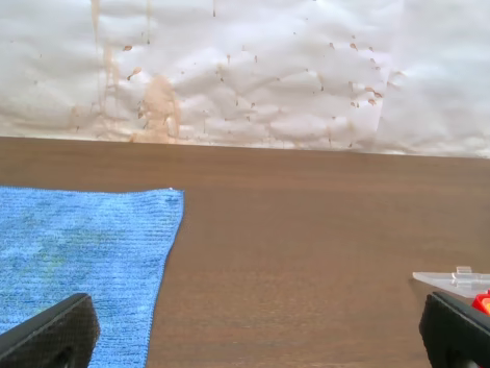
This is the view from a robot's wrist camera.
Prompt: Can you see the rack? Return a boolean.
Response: false

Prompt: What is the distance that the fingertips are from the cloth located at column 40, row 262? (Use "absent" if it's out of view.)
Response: roughly 317 millimetres

